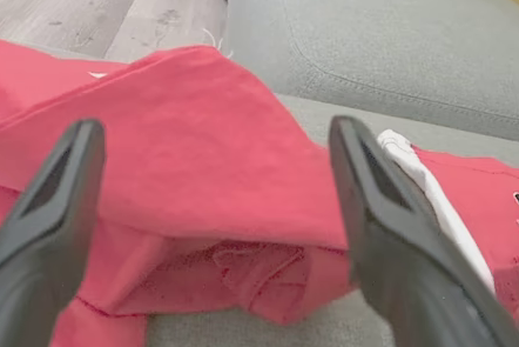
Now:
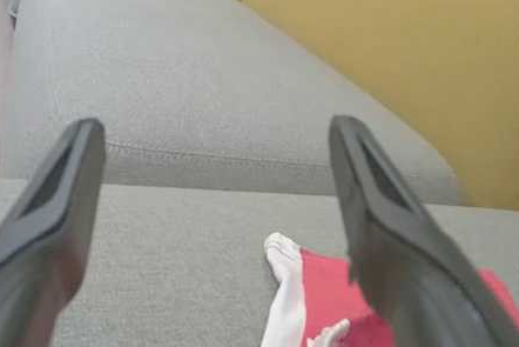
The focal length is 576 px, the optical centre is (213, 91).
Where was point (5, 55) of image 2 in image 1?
[216, 6]
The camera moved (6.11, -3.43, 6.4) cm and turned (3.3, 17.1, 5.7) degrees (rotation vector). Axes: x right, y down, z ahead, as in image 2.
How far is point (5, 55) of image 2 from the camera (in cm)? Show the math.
In image 1: (216, 6)
Lens distortion: small
Corrected for the turn = (216, 6) rotated by (-3.3, -17.1, -5.7) degrees = (33, 46)
Parallax in x = 33 − 5 = 28 px
Pixels from centre = 33 − 213 = -180 px
Depth = (focal length × move right − pixels from centre × move ahead) / parallax = (576 × 6.11 − (-180) × 6.4) / 28 = (3519.36 − (-1152)) / 28 = 4671.36 / 28 = 166.8 cm
